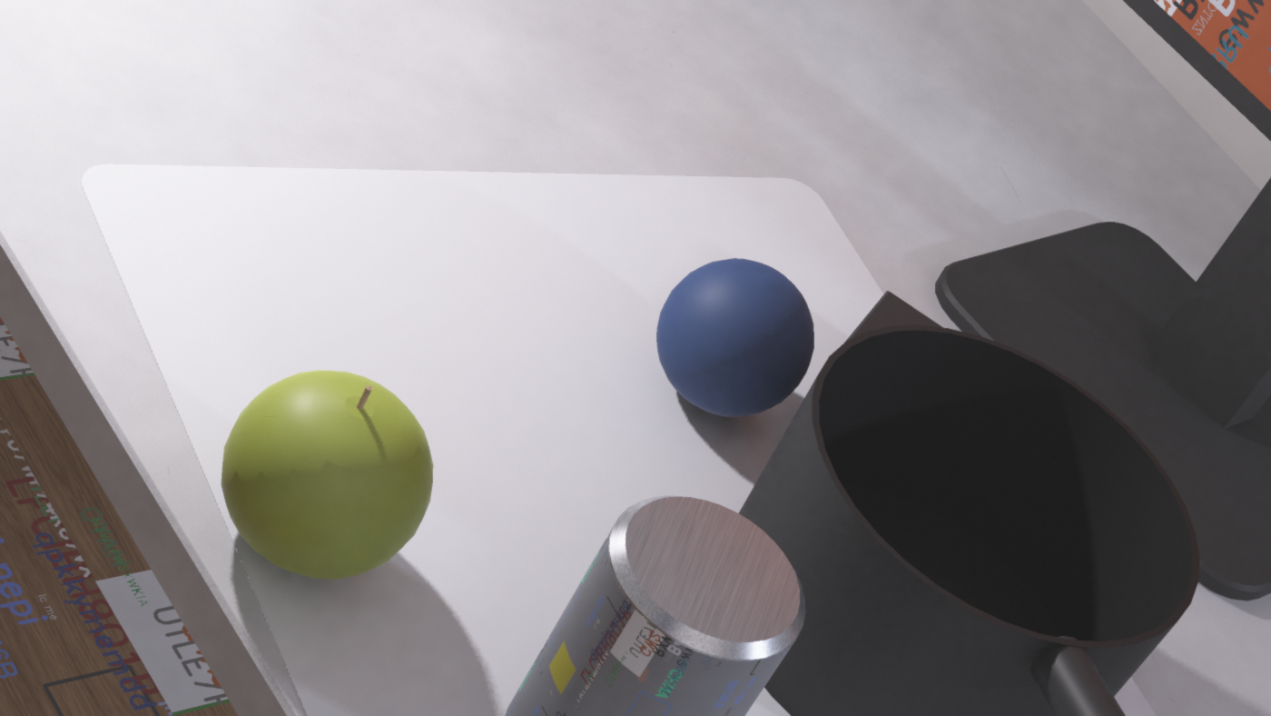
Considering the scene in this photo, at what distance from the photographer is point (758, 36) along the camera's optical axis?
1.44 m

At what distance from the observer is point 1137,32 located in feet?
5.21

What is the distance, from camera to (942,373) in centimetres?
115.3

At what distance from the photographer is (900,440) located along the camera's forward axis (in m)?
1.18

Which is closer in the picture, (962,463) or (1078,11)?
(962,463)

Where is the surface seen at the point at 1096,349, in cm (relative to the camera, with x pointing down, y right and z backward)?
(-0.4, 22.2, -133.4)

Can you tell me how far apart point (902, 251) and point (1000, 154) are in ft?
0.43

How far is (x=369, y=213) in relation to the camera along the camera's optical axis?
3.933 feet

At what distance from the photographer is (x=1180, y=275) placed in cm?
141.5

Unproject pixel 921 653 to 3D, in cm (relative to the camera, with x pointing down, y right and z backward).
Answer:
(11.0, 10.7, -103.3)

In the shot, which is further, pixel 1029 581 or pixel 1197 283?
pixel 1197 283

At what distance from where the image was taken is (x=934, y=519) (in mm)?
1197

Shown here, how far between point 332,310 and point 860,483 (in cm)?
23.9

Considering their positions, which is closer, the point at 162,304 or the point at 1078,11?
the point at 162,304

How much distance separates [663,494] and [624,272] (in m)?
0.14

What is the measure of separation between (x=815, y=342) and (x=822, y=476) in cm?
22.5

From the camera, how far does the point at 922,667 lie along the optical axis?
1036 mm
